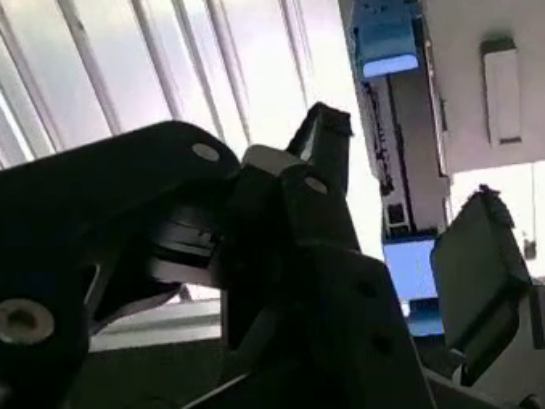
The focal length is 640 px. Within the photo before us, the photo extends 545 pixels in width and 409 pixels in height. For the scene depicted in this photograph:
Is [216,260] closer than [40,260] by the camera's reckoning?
No

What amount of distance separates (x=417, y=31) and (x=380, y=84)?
0.020m

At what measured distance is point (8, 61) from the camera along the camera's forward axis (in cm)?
39.0

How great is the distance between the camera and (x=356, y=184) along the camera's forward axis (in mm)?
397

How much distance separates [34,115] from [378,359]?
0.372 metres

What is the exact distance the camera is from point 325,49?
35.4cm

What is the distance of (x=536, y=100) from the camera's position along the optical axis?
13.37 inches

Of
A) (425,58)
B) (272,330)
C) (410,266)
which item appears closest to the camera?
(272,330)

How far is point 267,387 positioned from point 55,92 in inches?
13.91

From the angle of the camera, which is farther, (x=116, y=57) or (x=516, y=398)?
(x=116, y=57)

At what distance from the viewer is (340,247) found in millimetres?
95

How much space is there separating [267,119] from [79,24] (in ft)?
0.378

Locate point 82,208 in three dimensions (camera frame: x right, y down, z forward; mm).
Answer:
(-24, 1, 86)

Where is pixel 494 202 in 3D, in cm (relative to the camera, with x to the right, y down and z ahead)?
(5.1, -0.1, 14.2)

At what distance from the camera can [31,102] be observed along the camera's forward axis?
1.319 ft

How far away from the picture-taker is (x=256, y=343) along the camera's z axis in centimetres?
9.6

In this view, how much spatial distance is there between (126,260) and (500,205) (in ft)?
0.276

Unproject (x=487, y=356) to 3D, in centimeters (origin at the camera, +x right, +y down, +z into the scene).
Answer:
(4.1, 2.9, 11.7)

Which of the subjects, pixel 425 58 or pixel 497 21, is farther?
pixel 497 21

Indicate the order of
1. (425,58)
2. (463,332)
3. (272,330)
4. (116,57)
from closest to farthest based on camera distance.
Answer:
(272,330), (463,332), (425,58), (116,57)

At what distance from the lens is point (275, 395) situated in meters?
0.077

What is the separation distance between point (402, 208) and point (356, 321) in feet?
0.474

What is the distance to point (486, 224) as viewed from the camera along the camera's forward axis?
0.136m
